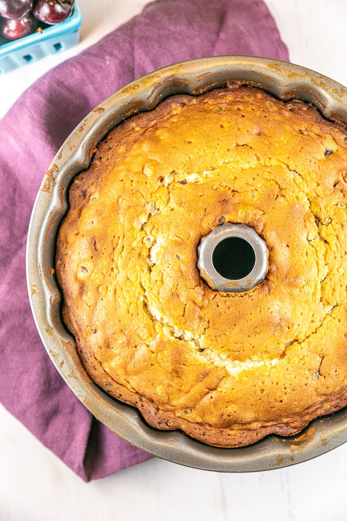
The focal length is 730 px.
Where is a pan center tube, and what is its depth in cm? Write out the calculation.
Position in the image: (232, 258)
Opposite edges: (198, 259), (268, 257)
Apparent size = √((268 − 198)² + (259 − 257)²) = 70 px
Actual size ≈ 4.4 cm
Distance = focal length × actual size ÷ apparent size = 730 × 4.4 ÷ 70 = 45.9 cm
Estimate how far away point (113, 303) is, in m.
0.482
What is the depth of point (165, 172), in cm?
48.2
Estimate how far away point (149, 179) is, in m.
0.483
